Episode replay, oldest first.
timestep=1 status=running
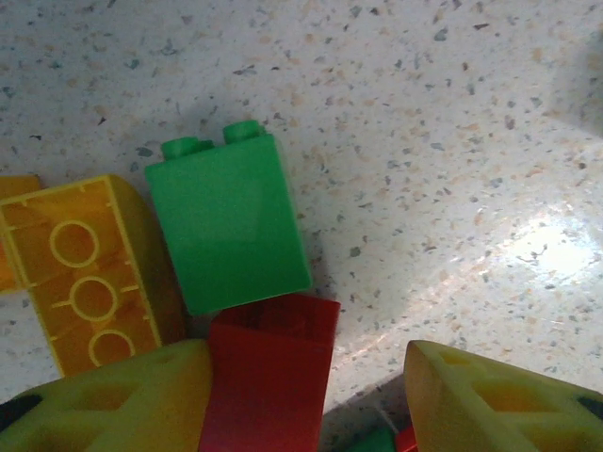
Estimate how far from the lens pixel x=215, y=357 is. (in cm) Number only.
9.4
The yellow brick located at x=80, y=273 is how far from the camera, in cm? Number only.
10.9
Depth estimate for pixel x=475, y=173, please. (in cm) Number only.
11.6
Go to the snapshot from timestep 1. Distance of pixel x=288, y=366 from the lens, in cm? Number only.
9.3
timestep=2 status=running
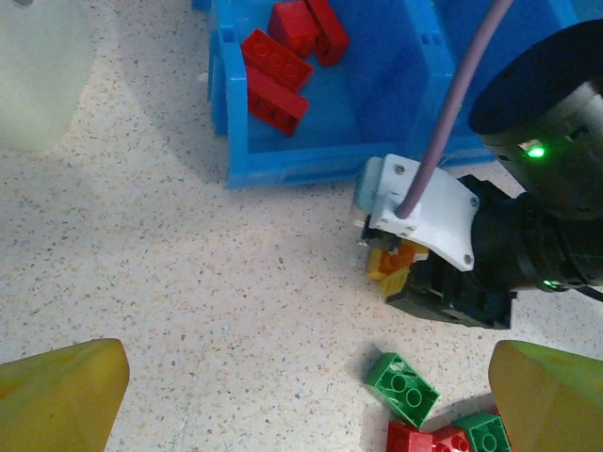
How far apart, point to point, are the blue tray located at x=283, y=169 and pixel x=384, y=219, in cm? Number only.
10.2
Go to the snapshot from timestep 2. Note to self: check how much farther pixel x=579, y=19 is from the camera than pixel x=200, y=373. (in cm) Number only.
16.4
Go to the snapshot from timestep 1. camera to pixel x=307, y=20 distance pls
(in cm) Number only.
10.8
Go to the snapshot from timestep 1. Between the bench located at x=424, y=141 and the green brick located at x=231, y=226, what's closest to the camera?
green brick
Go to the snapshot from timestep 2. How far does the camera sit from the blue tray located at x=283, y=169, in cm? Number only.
27.2
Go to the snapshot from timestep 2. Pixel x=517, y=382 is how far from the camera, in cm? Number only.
8.1
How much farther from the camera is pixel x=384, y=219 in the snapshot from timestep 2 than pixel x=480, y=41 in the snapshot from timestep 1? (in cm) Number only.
9.0
